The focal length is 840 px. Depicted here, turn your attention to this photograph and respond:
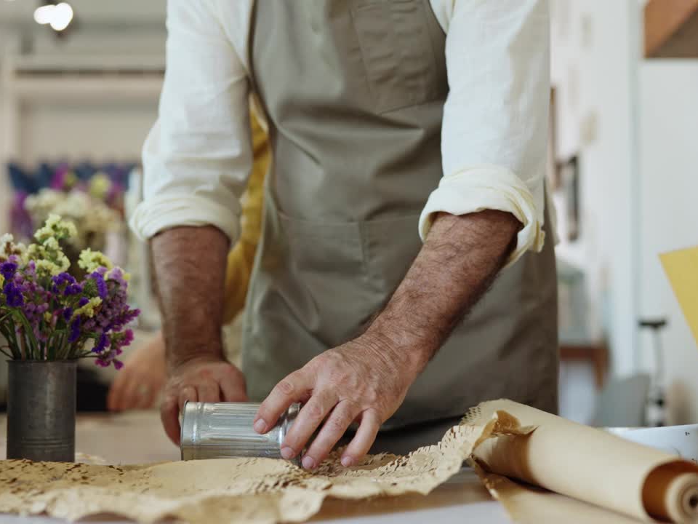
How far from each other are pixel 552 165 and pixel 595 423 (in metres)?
1.86

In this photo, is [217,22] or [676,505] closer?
[676,505]

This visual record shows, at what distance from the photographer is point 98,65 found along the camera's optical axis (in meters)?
6.68

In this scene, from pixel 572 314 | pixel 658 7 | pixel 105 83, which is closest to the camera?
pixel 658 7

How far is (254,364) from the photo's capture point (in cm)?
126

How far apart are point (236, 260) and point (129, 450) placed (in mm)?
452

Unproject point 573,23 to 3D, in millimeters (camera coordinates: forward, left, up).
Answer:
(4251, -1130, 1201)

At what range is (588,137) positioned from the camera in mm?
3887

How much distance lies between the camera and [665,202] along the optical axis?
2.96 metres

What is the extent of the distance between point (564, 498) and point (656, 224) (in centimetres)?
261

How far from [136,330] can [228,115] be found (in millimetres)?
949

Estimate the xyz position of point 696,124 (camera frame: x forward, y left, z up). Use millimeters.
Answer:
(2648, -1087, 429)

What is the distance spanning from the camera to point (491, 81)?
0.97 metres

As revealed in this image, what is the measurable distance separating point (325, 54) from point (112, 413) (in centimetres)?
85

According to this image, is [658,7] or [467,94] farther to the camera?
[658,7]

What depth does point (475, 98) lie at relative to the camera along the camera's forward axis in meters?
0.97

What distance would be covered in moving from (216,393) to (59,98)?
6.38 m

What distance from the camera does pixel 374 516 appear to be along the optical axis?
597 millimetres

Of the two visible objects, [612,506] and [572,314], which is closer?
[612,506]

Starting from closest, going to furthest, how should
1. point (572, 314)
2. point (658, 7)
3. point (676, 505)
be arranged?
1. point (676, 505)
2. point (658, 7)
3. point (572, 314)

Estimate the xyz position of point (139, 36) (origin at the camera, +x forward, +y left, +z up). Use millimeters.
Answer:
(6857, 1728, 1860)

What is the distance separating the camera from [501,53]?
0.98 meters

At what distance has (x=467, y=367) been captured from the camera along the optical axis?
43.2 inches
